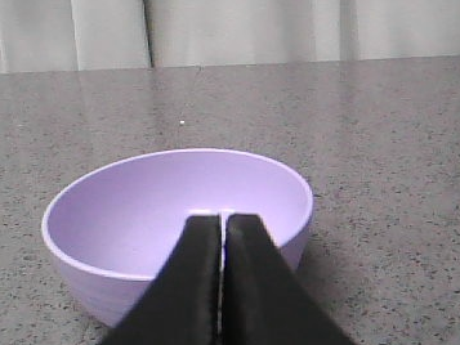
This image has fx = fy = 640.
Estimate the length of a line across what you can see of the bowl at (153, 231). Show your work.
Actual size ≈ 12.9 cm
Opposite edges: (54, 263), (307, 182)
Apparent size = √((307 − 54)² + (263 − 182)²) = 266 px
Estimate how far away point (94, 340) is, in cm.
30.8
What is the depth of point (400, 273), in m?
0.346
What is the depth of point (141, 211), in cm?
36.5
